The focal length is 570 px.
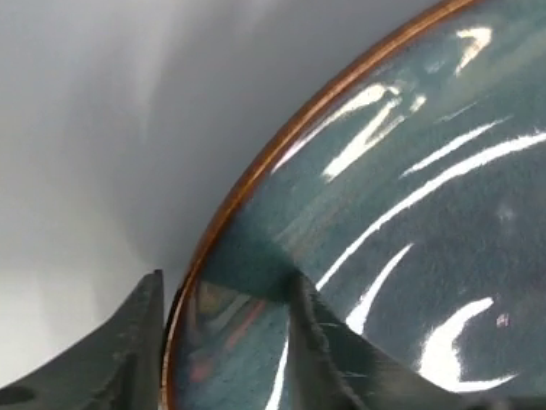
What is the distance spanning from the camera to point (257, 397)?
161 millimetres

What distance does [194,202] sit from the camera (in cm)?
13.3

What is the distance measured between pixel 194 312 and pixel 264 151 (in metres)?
0.046

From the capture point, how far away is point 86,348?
9.2 cm

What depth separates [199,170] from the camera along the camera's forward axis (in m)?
0.130

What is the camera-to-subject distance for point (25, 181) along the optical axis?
122mm

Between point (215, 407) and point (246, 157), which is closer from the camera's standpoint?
point (246, 157)

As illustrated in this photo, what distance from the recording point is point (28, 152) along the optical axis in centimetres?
11.9

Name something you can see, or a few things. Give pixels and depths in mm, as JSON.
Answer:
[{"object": "dark blue plate", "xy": [491, 206], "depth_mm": 148}]

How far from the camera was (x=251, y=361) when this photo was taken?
15.4 cm

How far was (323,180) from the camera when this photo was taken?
5.23 inches

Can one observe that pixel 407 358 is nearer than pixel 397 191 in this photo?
No

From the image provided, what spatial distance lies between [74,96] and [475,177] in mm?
98

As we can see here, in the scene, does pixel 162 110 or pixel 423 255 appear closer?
pixel 162 110

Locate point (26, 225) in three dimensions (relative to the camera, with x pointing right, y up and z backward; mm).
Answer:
(-58, -5, -128)

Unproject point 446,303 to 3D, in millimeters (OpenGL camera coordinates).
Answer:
(50, -28, -162)

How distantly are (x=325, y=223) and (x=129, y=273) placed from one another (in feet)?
0.169

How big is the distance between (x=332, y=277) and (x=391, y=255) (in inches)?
0.66
